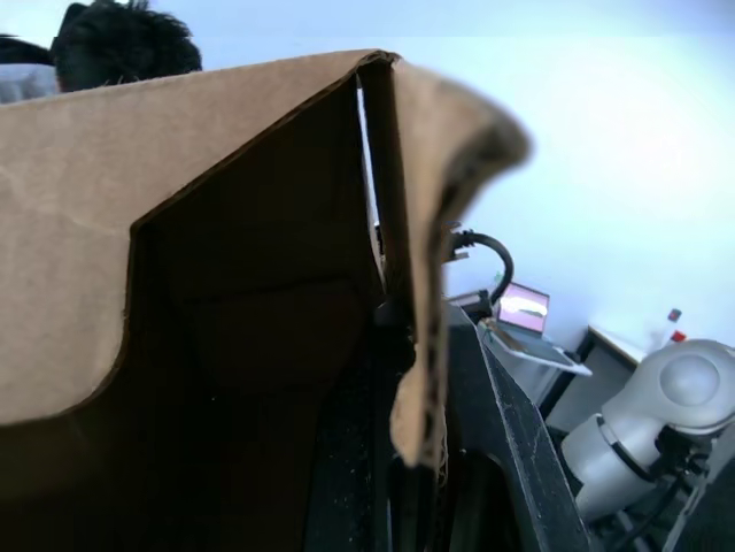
How far away from the viewer does the surface at (478, 139) sit (cm)? No need to be exact. Write numbers in words.
Six centimetres.
I need to know which of the surface at (712, 370) and the surface at (342, 61) is farther from the camera.
The surface at (712, 370).
distance from camera to the surface at (686, 345) (cm)? No need to be exact. Write numbers in words.
Thirty-two centimetres.
How much distance lies between the surface at (478, 139) and the surface at (342, 61), point to point (cm)? No need to be exact. Write numbers in words.
Two centimetres.
How far away does the surface at (651, 385) sit from the point where this was shot (cm)? No need to be exact. Write numbers in words.
Thirty-three centimetres.
Depth reading at the surface at (132, 184) (cm)? No need to be exact. Write numbers in words.
Six centimetres.
Tell me the distance from the viewpoint to the surface at (40, 243). Report lengths in cm. No need to be exact. Write numbers in words.
Six centimetres.
